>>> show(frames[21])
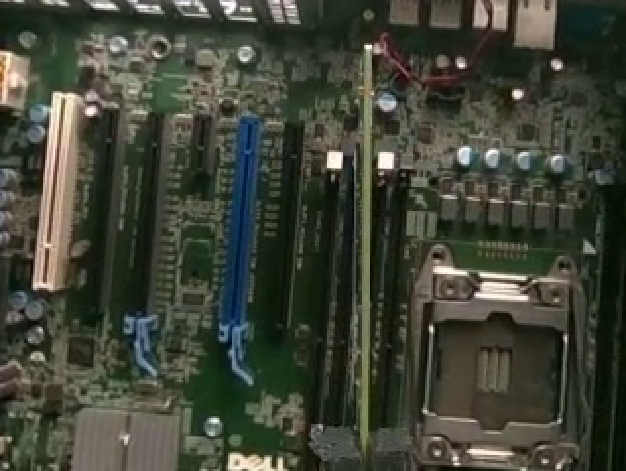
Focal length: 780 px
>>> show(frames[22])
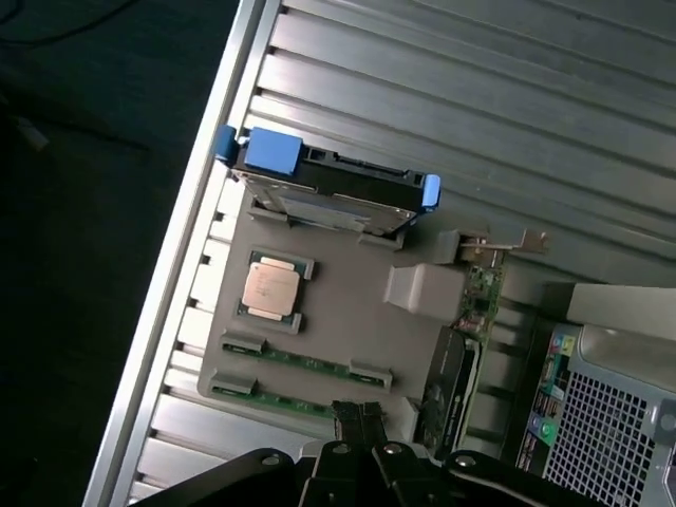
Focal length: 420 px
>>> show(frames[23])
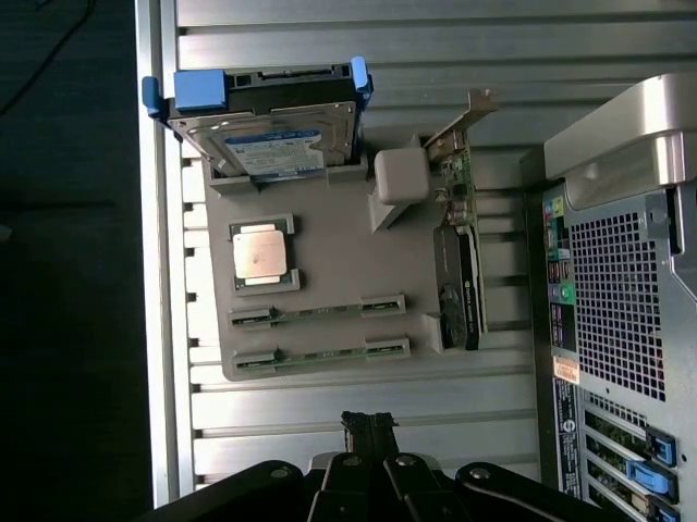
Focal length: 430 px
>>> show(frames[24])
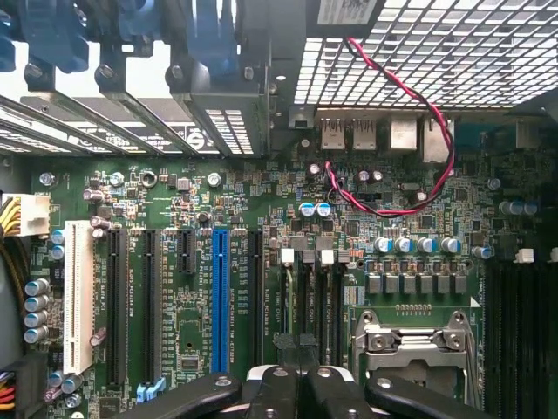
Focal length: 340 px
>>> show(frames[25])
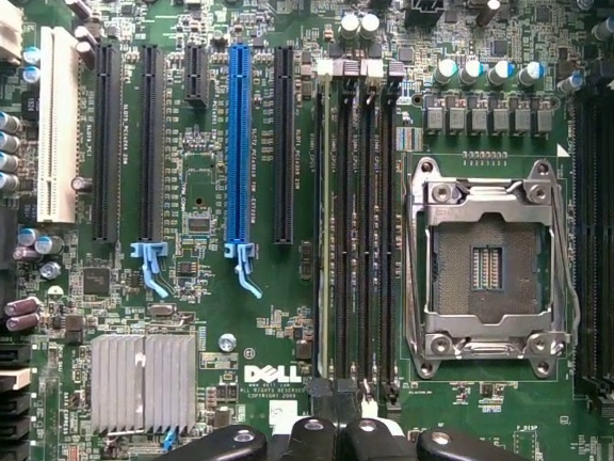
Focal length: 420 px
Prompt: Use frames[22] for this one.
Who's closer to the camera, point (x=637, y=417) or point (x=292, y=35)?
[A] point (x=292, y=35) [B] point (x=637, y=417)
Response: [B]

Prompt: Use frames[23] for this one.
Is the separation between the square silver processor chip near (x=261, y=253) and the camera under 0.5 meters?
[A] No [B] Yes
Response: [B]

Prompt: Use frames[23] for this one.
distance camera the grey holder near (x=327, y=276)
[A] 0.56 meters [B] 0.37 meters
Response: [B]

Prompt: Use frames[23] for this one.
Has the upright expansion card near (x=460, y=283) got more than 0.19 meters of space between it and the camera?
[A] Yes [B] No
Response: [A]

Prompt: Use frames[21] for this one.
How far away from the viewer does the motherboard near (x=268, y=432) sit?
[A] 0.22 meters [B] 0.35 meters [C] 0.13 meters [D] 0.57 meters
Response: [B]

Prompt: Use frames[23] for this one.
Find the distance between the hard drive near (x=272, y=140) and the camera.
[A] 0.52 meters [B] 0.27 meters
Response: [B]

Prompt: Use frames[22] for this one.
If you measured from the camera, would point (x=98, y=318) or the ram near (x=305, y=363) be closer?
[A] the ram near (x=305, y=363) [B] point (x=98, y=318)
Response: [A]

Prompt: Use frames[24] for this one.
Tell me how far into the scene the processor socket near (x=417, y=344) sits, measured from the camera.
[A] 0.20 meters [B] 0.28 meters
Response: [A]

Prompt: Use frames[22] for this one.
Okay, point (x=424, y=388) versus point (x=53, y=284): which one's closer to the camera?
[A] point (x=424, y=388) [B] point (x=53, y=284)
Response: [A]

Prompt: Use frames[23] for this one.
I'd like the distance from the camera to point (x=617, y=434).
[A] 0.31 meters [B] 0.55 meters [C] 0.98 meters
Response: [A]

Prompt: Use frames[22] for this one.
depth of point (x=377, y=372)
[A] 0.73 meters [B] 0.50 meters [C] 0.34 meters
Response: [C]

